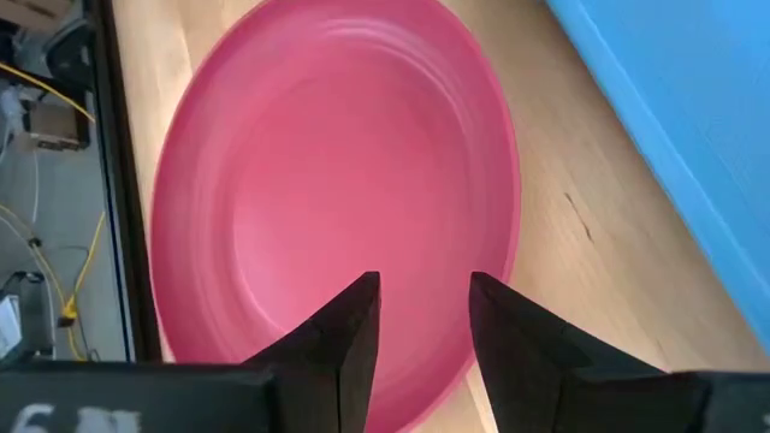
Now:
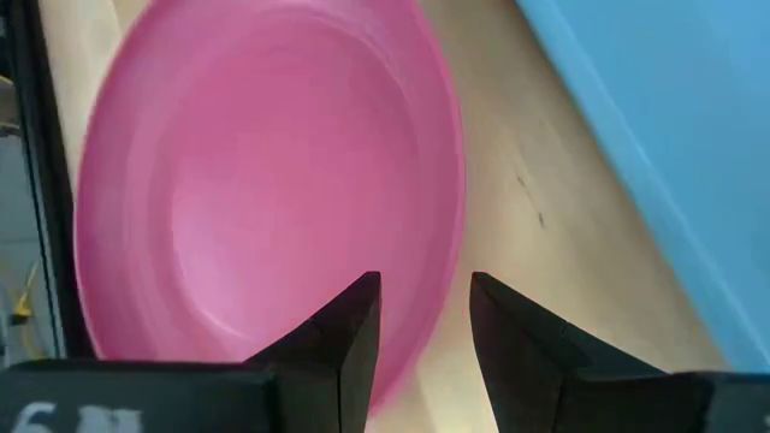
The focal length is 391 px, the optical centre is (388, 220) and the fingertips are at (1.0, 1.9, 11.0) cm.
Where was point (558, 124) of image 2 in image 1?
[604, 144]
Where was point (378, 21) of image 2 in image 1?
[434, 52]
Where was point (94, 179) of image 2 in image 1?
[168, 186]
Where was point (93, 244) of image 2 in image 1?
[163, 247]
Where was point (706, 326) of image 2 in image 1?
[757, 338]
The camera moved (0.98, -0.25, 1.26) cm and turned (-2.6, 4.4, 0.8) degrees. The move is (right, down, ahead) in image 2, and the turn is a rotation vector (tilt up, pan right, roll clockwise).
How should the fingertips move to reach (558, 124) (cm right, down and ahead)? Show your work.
In image 1: (604, 144)
Lens distortion: small
Corrected for the turn = (604, 144) rotated by (2.6, -4.4, -0.8) degrees = (567, 126)
Parallax in x = 567 − 558 = 9 px, too small to triangulate
Depth ≈ 15.1 cm
Right of the camera = (x − centre x) × depth / focal length = (558 − 388) × 15.1 / 391 = 6.6 cm
Down from the camera = (y − centre y) × depth / focal length = (124 − 220) × 15.1 / 391 = -3.7 cm
Offset = (right, down, depth) − fingertips = (6.6, -3.7, 15.1) − (1.0, 1.9, 11.0) = (5.6, -5.6, 4.1) cm
Between the fingers? no
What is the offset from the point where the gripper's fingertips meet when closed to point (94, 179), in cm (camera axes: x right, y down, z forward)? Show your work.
In image 1: (168, 186)
Lens distortion: small
Corrected for the turn = (168, 186) rotated by (2.6, -4.4, -0.8) degrees = (125, 169)
Parallax in x = 125 − 94 = 31 px
Pixels from centre = 125 − 388 = -263 px
Depth = (focal length × move right − pixels from centre × move ahead) / parallax = (391 × 0.98 − (-263) × 1.26) / 31 = (383.18 − (-331.38)) / 31 = 714.56 / 31 = 23.1 cm
Right of the camera ≈ -17.6 cm
Down from the camera ≈ -2.4 cm
Offset = (right, down, depth) − fingertips = (-17.6, -2.4, 23.1) − (1.0, 1.9, 11.0) = (-18.6, -4.3, 12.1) cm
Between the fingers? no
